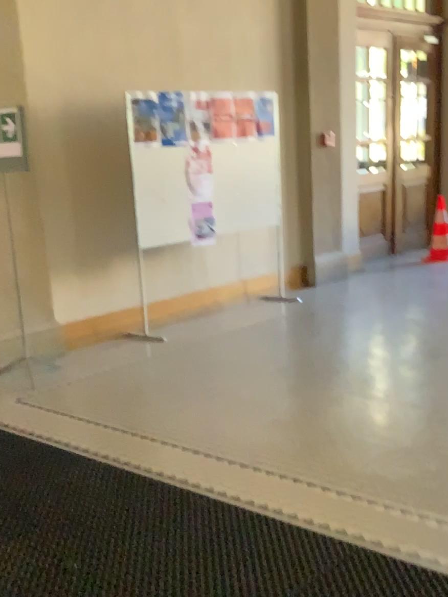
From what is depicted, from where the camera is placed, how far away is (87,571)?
2.95 m

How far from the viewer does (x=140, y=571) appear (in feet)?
9.63

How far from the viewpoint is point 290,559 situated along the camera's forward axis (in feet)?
9.77

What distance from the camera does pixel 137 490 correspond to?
3.70m

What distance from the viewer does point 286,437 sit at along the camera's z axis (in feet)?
14.0

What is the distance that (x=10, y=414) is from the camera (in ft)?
16.1

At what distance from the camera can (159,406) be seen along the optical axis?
192 inches

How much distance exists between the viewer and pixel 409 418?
14.5 ft
